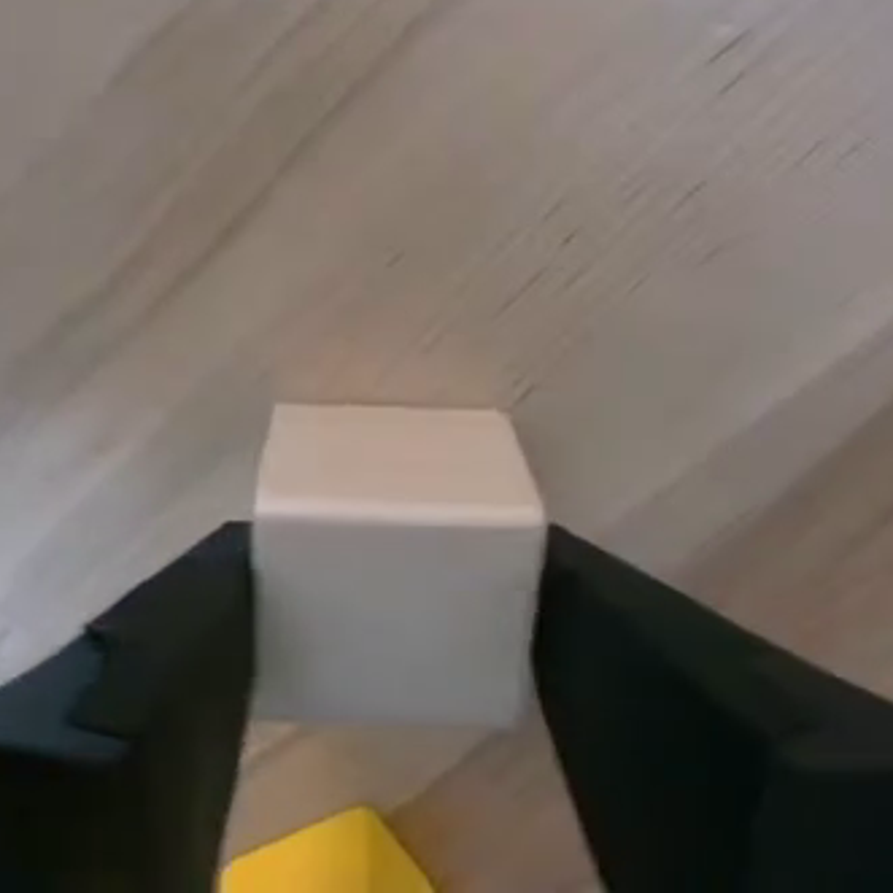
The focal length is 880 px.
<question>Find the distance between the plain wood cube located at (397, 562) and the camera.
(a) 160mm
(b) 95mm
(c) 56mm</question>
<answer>b</answer>
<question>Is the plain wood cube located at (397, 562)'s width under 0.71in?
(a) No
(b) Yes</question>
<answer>a</answer>
